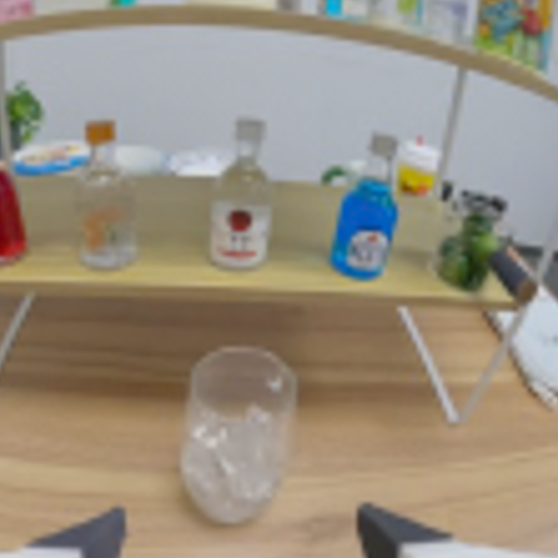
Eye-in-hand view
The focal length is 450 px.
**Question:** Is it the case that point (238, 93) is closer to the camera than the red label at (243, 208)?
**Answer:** No.

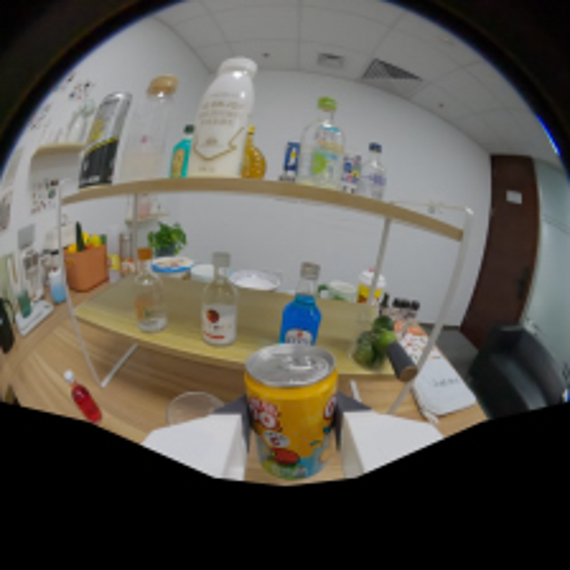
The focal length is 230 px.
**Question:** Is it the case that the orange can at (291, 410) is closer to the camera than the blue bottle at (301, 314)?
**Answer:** Yes.

